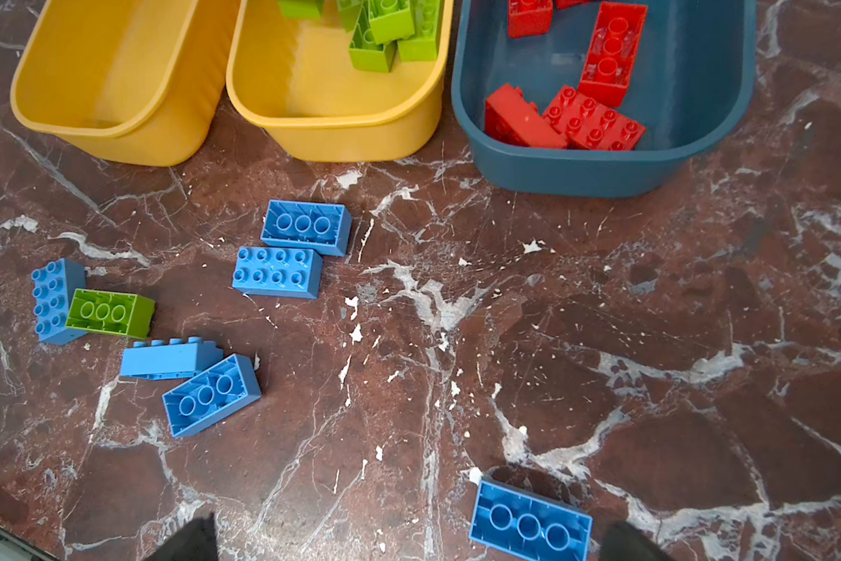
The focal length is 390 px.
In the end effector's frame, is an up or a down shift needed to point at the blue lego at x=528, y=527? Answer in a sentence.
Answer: You'd move down.
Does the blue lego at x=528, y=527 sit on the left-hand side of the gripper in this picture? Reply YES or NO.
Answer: NO
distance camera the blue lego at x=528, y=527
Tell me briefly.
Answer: Somewhere near 23.4 cm.
